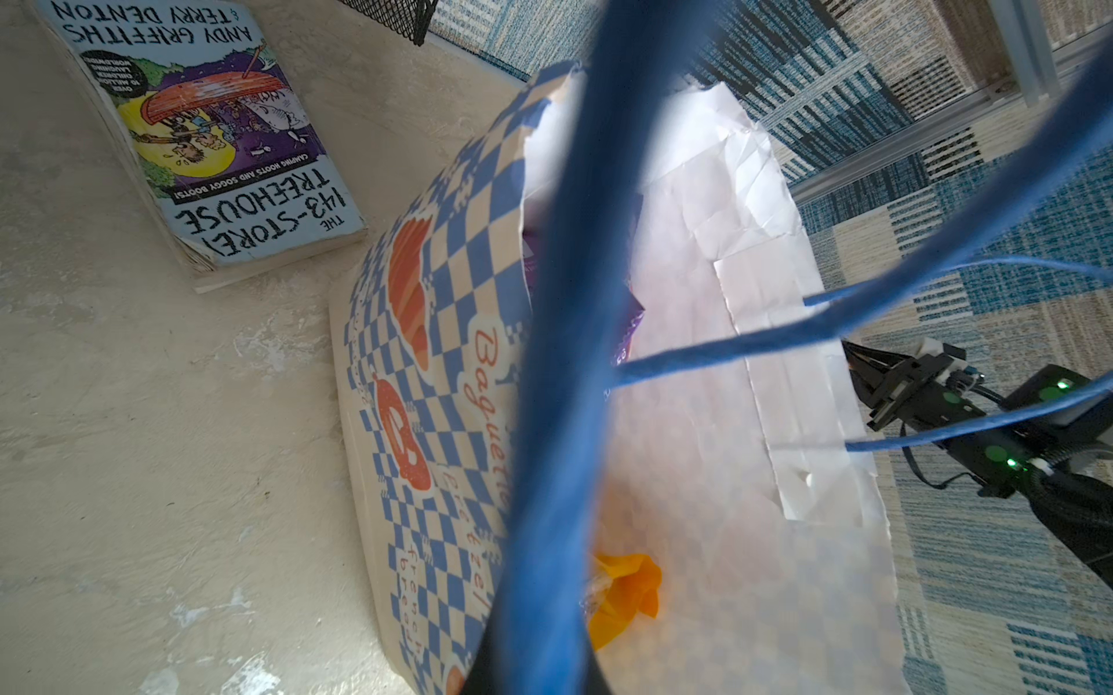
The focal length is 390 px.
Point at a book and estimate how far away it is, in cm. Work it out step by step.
Position in the image: (233, 172)
Endpoints: (122, 160), (281, 70)
Size in the image = √((281 - 122)² + (160 - 70)²) = 183 px
Real size ≈ 13.8 cm
Distance from the camera = focal length · real size / size in the image = 390 · 13.8 / 183 = 29.4 cm
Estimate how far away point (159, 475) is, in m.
0.25
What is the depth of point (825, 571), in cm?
24.0
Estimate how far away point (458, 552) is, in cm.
16.5
